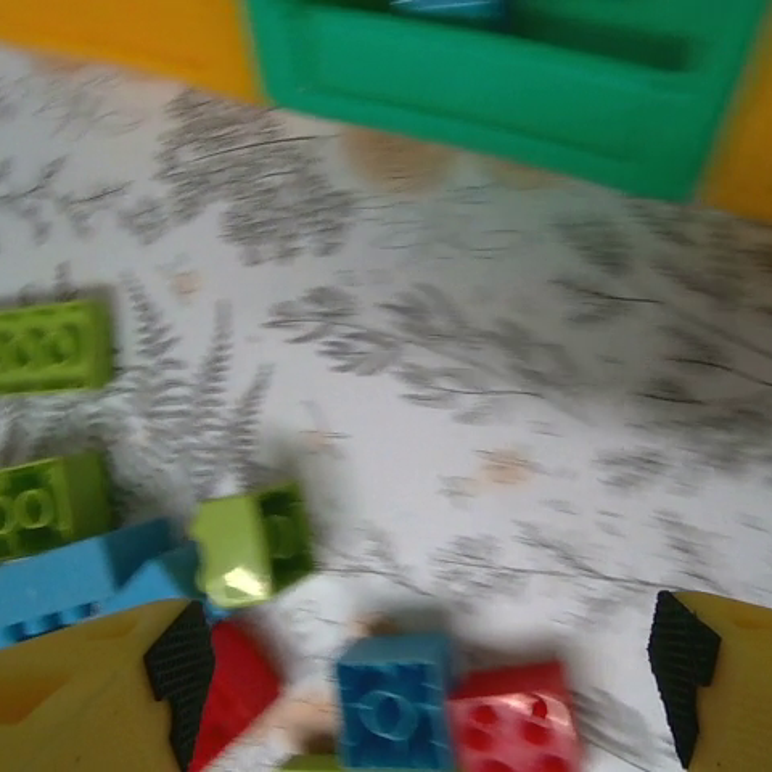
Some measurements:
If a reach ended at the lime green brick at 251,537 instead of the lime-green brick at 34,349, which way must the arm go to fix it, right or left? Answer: left
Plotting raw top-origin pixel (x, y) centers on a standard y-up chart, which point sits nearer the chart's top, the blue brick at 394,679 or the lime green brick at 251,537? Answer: the blue brick
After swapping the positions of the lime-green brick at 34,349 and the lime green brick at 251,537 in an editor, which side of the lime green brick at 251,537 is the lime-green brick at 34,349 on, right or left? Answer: right
